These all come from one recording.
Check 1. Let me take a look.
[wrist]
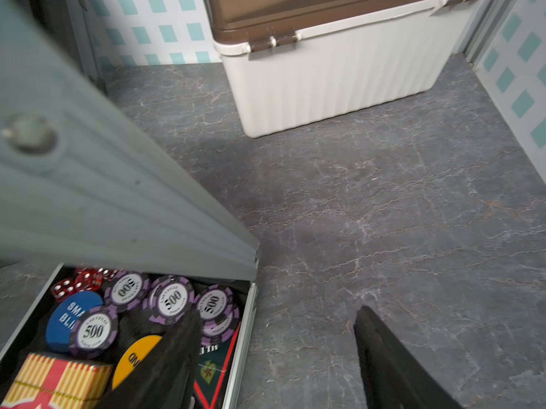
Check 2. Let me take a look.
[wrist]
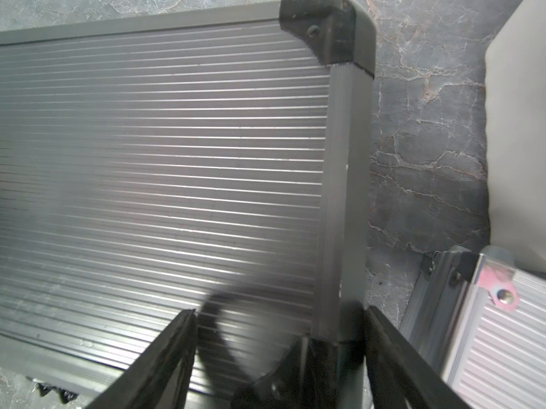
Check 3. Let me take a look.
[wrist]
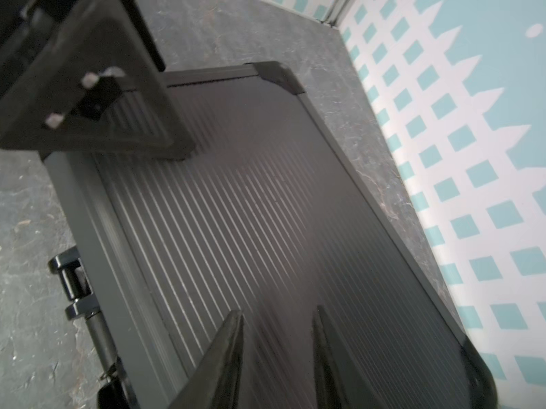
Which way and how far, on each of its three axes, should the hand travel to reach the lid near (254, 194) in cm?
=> 1.6 cm to the left, 1.9 cm up, 8.1 cm forward
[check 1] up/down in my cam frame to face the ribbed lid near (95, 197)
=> up
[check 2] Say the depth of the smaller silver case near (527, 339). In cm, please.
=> 10.0 cm
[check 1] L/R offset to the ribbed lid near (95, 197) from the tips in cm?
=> 3.9 cm to the left
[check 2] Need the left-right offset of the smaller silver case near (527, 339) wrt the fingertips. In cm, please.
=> 10.9 cm to the right
